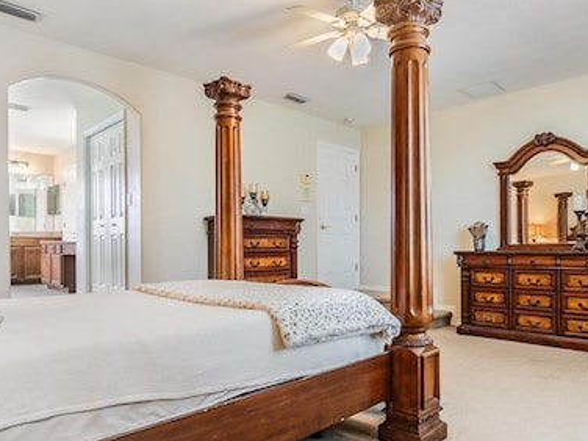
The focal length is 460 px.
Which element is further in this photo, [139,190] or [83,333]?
[139,190]

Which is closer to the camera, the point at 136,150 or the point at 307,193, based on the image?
the point at 136,150

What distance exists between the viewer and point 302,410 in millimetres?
1752

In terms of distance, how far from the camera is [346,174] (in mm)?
6319

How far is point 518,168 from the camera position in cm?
471

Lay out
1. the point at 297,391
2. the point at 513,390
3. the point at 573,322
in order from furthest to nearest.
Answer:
the point at 573,322 > the point at 513,390 > the point at 297,391

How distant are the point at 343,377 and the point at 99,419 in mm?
974

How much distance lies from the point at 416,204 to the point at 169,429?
4.57 feet

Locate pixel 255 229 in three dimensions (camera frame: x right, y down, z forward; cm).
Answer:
(-33, 9, 434)

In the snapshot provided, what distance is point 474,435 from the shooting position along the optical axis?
2.09 meters

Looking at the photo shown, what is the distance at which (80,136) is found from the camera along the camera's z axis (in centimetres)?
611

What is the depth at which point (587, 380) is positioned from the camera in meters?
2.86

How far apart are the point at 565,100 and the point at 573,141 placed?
43 cm

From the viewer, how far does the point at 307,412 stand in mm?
1768

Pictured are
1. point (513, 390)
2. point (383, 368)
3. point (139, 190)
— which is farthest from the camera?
point (139, 190)

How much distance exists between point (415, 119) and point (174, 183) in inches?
118

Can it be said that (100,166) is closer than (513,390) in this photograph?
No

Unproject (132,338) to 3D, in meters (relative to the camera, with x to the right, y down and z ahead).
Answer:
(-0.47, 0.35, 1.39)

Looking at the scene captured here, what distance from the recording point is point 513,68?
4.14m

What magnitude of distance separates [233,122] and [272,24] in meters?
0.77

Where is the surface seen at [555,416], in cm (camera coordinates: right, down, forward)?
(141, 106, 228)

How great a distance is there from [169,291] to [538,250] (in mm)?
3445

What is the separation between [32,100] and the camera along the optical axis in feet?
20.1
